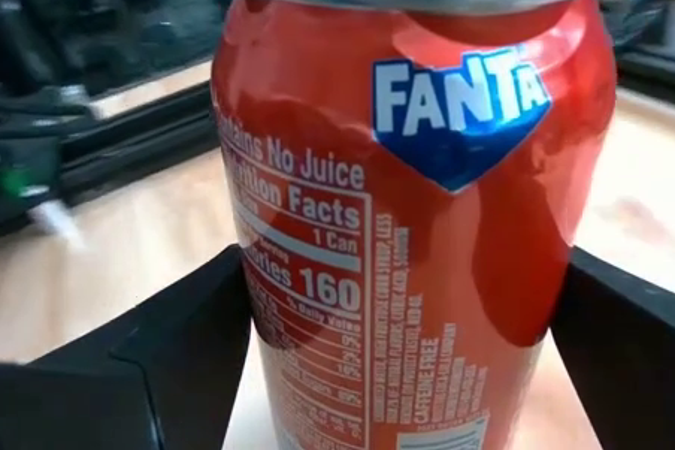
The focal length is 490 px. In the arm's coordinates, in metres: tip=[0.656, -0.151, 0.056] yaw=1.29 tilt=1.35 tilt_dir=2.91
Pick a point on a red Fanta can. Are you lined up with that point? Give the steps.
Red Fanta can: at (414, 65)
Going straight down, the gripper lands at: (436, 400)
Error right in the image: about 0.007 m, ignoring height (the point only appears left of the landing spot because of the viewpoint)
Error up in the image: about -0.024 m, ignoring height (the point only appears above the landing spot because of the viewpoint)
Image right, in the arm's axes = (cos(yaw), sin(yaw)) = (cos(1.29), sin(1.29)) = (0.277, 0.961)
Image up, in the arm's axes = (-sin(yaw), cos(yaw)) = (-0.961, 0.277)
Move = error right * image right + error up * image up = 0.007 * (0.277, 0.961) + (-0.024) * (-0.961, 0.277) = (0.025, 0.000) m
New position = tip + move = (0.656, -0.151) + (0.025, 0.000) = (0.681, -0.151) m
Distance to move = sqrt(0.025^2 + 0.000^2) = 0.025 m
Lined up (within 0.02 m)? 0.025 >= 0.02, so no
